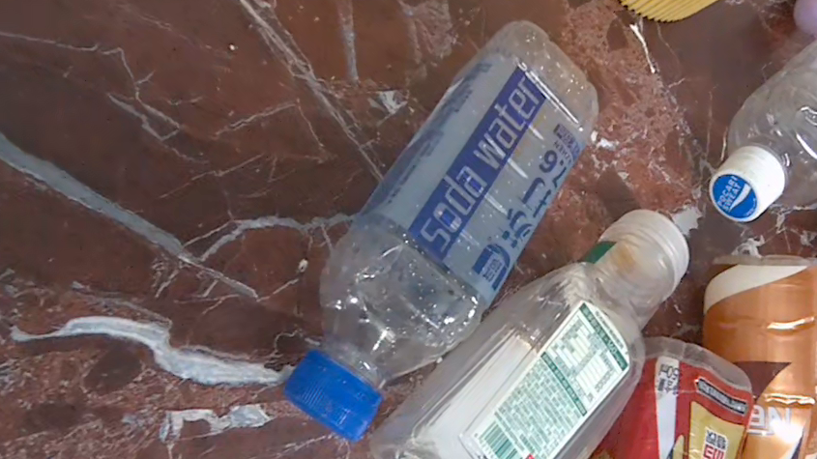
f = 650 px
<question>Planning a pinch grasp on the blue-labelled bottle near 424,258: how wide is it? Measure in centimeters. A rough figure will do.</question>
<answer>5 centimeters</answer>
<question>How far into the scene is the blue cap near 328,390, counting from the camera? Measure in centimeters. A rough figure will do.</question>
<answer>22 centimeters</answer>
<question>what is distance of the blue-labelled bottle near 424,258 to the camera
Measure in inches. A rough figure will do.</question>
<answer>9 inches</answer>
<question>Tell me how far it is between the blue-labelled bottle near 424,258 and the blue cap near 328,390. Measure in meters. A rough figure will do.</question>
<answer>0.05 meters</answer>
